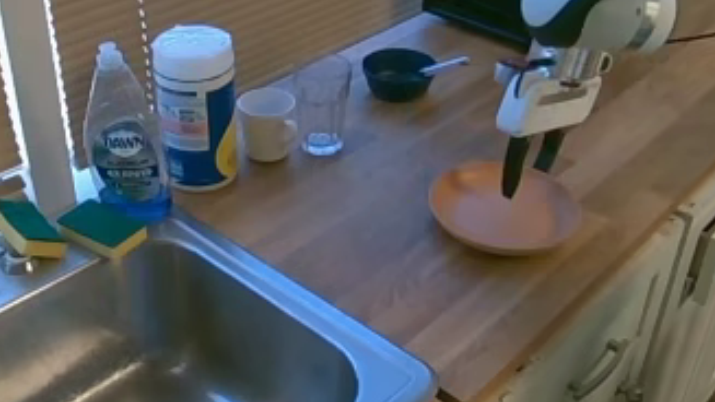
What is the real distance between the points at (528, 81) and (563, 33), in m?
0.12
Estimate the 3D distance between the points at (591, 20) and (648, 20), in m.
0.07
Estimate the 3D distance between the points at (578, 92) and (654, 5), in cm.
21.0
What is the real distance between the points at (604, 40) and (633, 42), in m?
0.04
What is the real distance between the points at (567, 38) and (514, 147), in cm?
20.0
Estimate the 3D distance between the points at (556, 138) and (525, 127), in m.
0.12
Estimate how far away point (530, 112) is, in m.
1.08
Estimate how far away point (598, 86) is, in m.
1.18
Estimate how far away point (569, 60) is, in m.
1.08
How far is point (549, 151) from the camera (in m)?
1.19
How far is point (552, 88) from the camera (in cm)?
109.5
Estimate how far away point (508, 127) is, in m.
1.08
